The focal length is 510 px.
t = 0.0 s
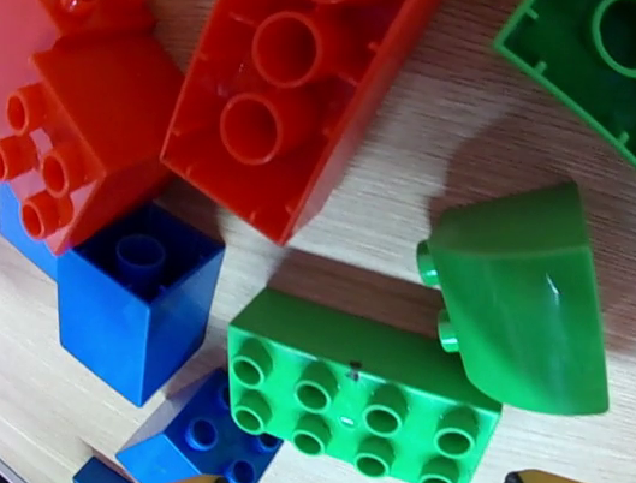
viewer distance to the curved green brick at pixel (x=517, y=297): 7.3cm
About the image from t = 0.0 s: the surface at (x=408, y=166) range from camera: 10.2cm
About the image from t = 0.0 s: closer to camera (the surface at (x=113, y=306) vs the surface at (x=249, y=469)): the surface at (x=113, y=306)
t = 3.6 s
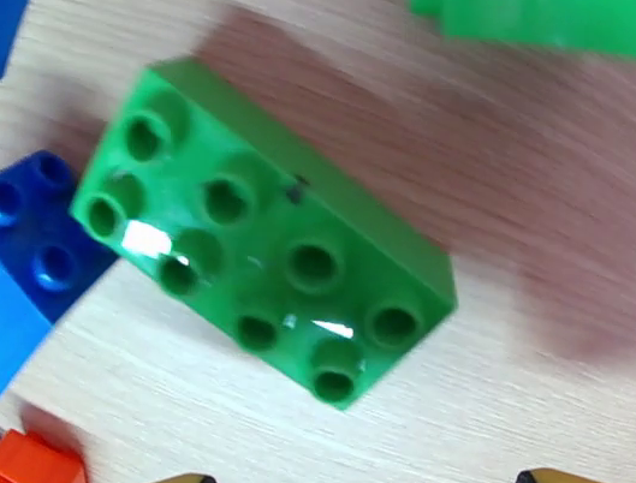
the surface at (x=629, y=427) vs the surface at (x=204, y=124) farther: the surface at (x=629, y=427)
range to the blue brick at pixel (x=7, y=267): 7.7cm
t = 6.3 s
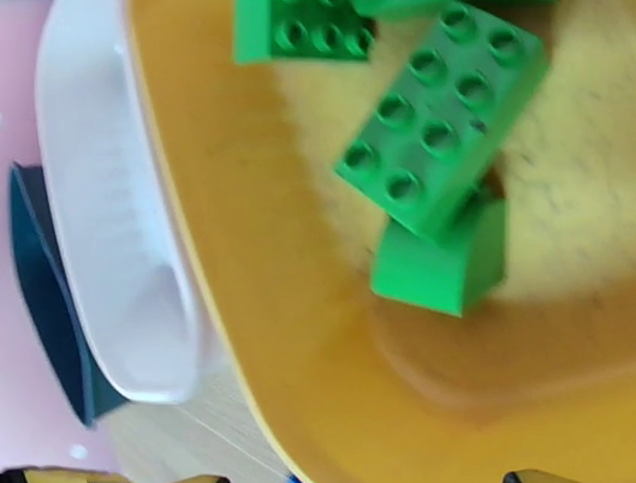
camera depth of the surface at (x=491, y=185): 15.6cm
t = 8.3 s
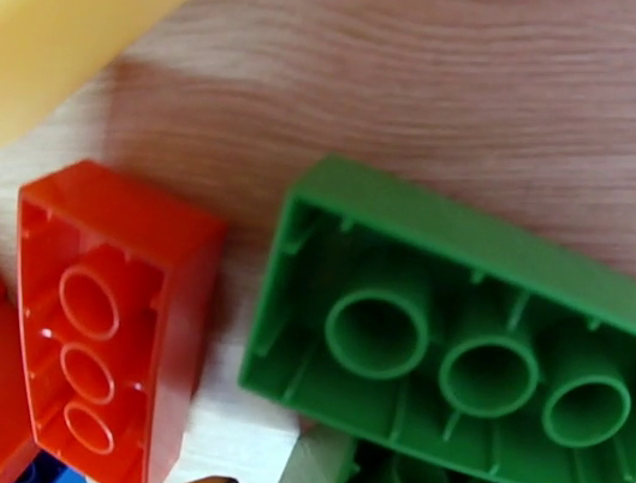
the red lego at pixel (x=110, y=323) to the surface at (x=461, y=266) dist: 5.6cm
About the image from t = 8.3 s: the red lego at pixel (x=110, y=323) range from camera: 7.8cm
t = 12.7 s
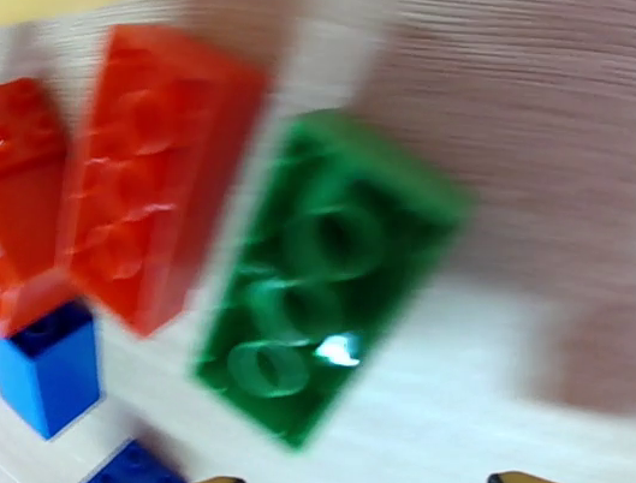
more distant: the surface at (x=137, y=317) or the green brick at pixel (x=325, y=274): the surface at (x=137, y=317)
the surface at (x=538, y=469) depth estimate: 10.4cm
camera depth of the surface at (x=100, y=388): 17.0cm
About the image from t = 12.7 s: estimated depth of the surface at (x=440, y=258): 9.9cm
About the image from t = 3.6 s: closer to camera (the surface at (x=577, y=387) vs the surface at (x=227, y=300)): the surface at (x=227, y=300)
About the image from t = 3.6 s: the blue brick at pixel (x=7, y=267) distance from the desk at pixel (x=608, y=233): 11.4cm
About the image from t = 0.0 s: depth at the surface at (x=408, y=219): 10.6cm
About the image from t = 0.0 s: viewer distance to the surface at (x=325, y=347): 11.0cm
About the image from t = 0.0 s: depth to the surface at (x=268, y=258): 12.5cm
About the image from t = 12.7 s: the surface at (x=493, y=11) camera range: 8.0cm
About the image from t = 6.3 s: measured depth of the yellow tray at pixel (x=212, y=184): 18.2cm
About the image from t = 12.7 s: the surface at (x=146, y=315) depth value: 10.8cm
